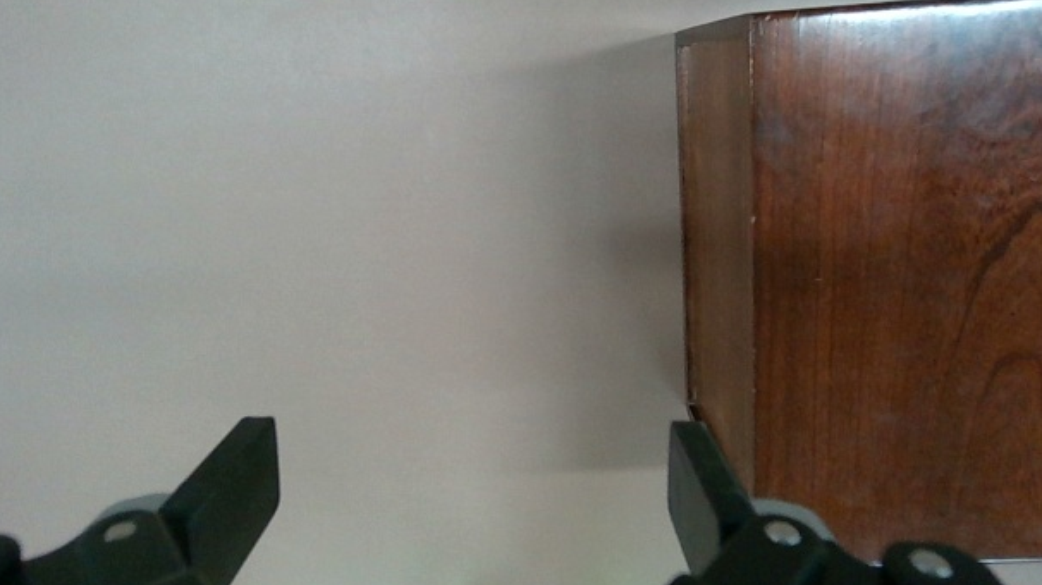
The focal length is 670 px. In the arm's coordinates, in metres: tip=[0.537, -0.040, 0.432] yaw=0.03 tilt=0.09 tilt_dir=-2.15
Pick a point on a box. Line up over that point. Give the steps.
Box: pixel (888, 283)
Where the gripper would land: (529, 192)
Gap right in the picture ≈ 0.214 m
Gap up in the picture ≈ -0.023 m
Picture right, in the arm's axes = (cos(yaw), sin(yaw)) = (cos(0.03), sin(0.03)) = (1.000, 0.030)
Picture up, in the arm's axes = (-sin(yaw), cos(yaw)) = (-0.030, 1.000)
Move = gap right · picture right + gap up · picture up = 0.214 · (1.000, 0.030) + (-0.023) · (-0.030, 1.000) = (0.215, -0.017) m
New position = tip + move = (0.537, -0.040) + (0.215, -0.017) = (0.752, -0.057) m
Distance to move = √(0.215² + (-0.017)²) = 0.216 m
Lined up before the move (within 0.02 m)? 0.216 ≥ 0.02, so no
